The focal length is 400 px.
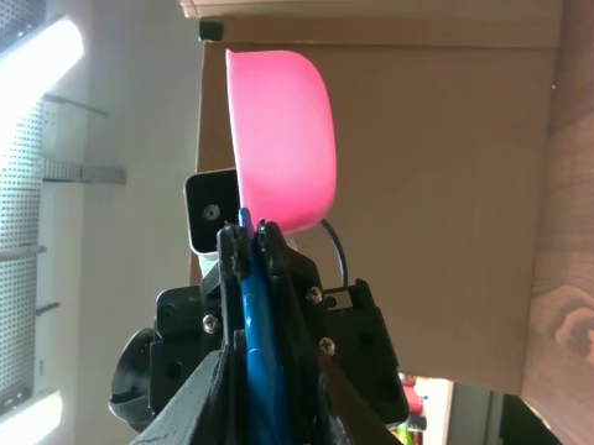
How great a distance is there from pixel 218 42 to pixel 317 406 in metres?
0.96

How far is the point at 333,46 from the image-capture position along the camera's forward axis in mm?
861

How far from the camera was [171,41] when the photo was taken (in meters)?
2.21

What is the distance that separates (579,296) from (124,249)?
2.22m

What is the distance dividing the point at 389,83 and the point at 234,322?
2.729ft

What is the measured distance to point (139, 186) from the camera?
2.28 m

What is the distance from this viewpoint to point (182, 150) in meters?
2.23

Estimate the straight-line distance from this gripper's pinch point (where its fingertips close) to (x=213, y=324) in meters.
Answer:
0.06

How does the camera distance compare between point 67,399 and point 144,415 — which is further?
point 67,399

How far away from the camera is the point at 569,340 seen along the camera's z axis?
2.139 feet

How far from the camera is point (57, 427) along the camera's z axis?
2337 mm

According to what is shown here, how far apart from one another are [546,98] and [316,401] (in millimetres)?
896

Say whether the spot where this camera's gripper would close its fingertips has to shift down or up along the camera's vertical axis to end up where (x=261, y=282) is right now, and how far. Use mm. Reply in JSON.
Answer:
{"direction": "up", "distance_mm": 20}

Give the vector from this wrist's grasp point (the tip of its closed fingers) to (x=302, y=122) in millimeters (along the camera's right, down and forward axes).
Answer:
(8, -67, 36)

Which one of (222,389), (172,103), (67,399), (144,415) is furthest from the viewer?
(67,399)

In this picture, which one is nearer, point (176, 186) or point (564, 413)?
point (564, 413)

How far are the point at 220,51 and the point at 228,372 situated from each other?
943 millimetres

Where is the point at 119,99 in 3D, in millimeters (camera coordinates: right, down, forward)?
(-1038, -719, 2266)

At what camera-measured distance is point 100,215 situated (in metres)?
2.32

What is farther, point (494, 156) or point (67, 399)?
point (67, 399)

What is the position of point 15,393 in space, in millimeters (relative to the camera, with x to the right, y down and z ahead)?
(-1551, 946, 2088)

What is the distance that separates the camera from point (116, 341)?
234.7cm

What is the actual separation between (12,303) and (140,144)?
1.09m

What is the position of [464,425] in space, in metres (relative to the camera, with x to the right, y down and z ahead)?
(0.823, 1.004, 2.027)

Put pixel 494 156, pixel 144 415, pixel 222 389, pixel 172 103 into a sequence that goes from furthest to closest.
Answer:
pixel 172 103 → pixel 494 156 → pixel 144 415 → pixel 222 389

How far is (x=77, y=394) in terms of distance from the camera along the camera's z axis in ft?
7.89

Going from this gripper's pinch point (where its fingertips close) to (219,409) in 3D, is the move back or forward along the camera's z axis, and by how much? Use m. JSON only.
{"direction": "back", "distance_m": 0.024}
